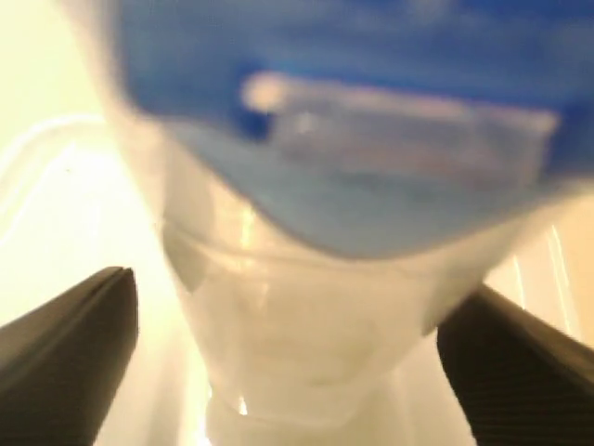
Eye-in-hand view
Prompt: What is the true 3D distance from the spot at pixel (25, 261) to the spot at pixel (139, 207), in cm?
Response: Approx. 5.1 cm.

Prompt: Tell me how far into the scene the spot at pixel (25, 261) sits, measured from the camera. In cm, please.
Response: Approx. 19.2 cm.

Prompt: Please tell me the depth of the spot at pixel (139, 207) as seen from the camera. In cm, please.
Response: Approx. 21.6 cm.

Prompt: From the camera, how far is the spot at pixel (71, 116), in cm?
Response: Approx. 24.5 cm.

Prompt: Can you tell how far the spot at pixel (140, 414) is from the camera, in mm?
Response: Approx. 165 mm.

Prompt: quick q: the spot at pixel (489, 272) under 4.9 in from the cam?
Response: No.

